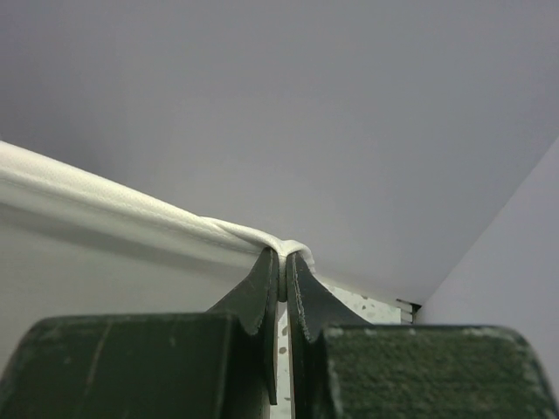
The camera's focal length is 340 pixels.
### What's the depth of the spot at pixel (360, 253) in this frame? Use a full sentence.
The range from the camera to the spot at pixel (360, 253) is 32.1 inches.

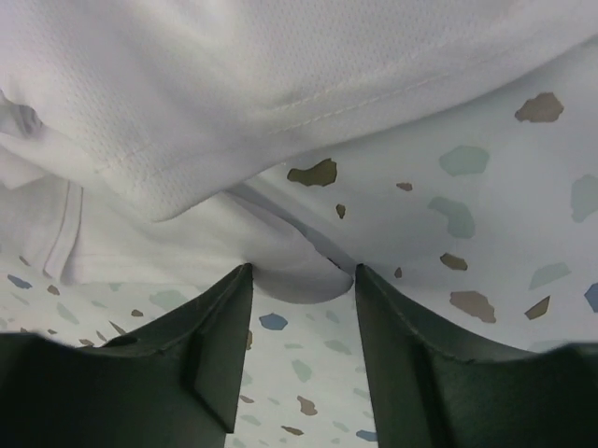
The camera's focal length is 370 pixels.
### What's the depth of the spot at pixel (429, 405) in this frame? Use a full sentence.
The range from the camera to the spot at pixel (429, 405) is 2.4 inches.

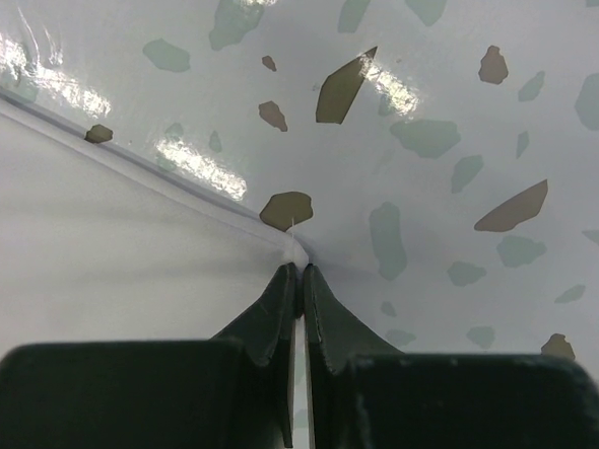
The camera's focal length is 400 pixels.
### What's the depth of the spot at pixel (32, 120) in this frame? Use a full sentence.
The range from the camera to the spot at pixel (32, 120) is 5.1 inches.

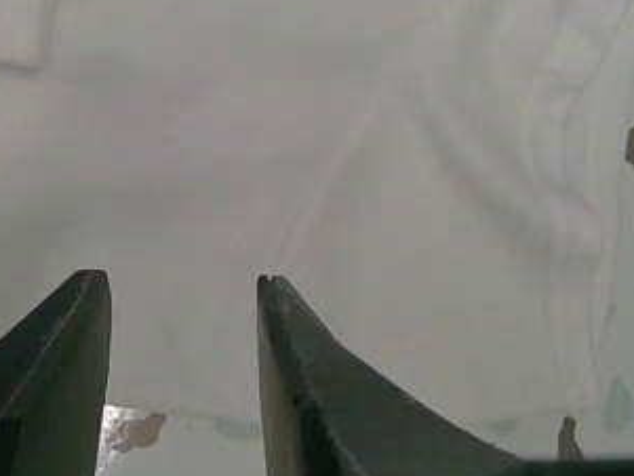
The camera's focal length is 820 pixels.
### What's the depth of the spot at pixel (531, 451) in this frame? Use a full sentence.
The range from the camera to the spot at pixel (531, 451) is 12.1 inches.

